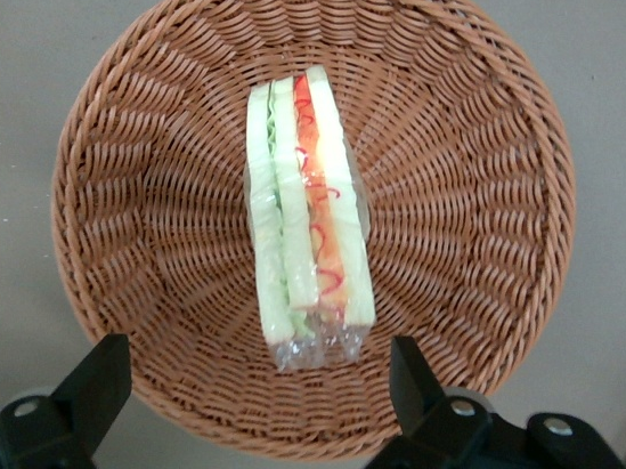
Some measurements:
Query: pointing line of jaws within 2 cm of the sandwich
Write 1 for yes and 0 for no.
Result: 0
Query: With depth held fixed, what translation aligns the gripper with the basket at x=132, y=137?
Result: 8.5 cm left / 7.3 cm up
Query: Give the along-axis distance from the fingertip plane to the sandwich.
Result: 4.0 cm
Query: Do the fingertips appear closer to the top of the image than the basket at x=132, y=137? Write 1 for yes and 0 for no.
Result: 0
